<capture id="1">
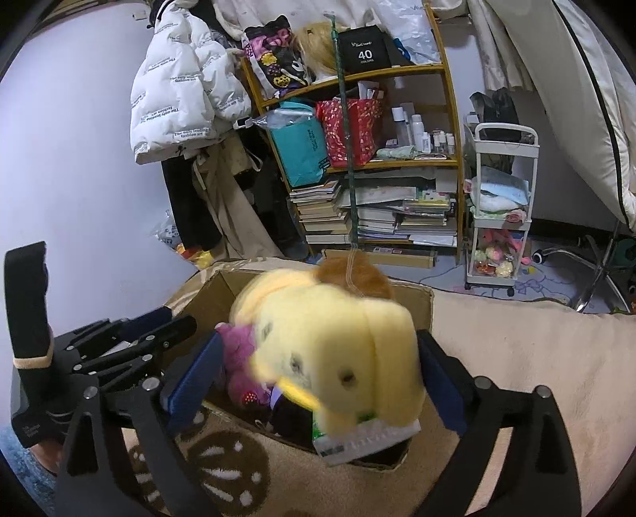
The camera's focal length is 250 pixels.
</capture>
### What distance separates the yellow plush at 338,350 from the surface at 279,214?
Around 112.4 centimeters

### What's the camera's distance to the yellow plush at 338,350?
Around 8.9 centimeters

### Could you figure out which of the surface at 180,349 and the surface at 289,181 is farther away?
The surface at 289,181

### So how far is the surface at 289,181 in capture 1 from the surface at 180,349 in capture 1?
Around 83.3 centimeters

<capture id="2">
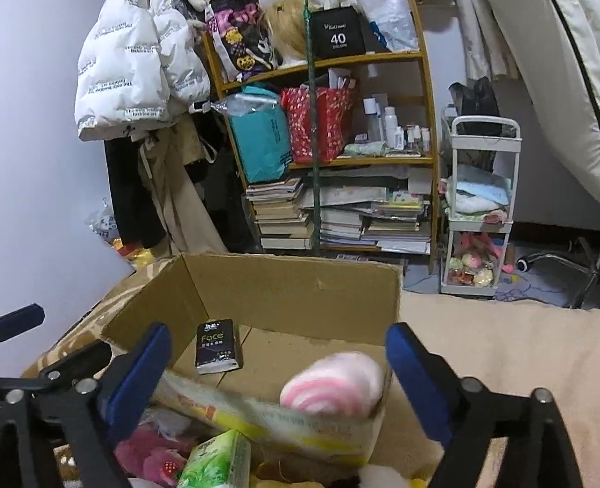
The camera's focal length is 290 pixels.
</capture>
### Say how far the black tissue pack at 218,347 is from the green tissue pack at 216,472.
Around 16.1 centimeters

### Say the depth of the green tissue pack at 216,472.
Around 14.3 centimeters

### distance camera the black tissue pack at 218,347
Around 29.5 centimeters

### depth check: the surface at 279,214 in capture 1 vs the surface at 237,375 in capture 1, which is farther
The surface at 279,214 in capture 1

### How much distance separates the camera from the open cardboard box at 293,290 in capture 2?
Around 29.4 centimeters

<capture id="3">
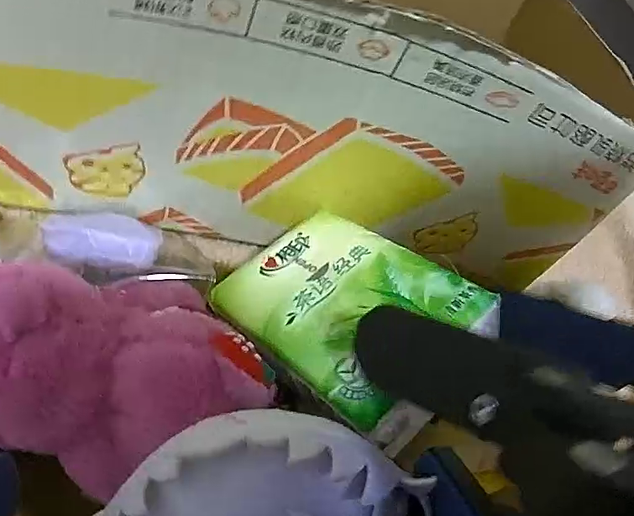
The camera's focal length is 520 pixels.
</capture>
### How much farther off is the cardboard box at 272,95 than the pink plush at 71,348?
Around 2.2 centimeters

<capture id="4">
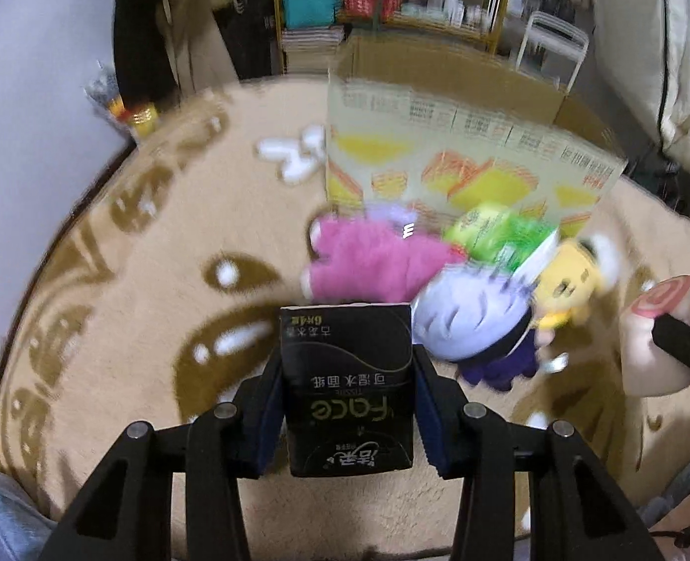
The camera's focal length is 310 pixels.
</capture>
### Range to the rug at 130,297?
Around 21.1 centimeters

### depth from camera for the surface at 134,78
Around 61.5 centimeters

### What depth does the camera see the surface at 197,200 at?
Around 26.3 centimeters

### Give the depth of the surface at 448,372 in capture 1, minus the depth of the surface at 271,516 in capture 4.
-7.5 centimeters

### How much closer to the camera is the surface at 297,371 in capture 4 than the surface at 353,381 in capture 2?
9.4 centimeters

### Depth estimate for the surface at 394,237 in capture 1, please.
Around 95.3 centimeters

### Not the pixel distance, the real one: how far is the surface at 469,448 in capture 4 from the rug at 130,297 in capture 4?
Around 25.8 centimeters

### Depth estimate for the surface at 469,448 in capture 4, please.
Around 6.6 centimeters

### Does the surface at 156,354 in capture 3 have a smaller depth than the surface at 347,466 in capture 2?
Yes

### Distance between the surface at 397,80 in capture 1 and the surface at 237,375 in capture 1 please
Around 111.5 centimeters

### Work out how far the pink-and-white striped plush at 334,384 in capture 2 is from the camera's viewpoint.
Around 19.5 centimeters

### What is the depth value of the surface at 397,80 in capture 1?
Around 77.1 centimeters

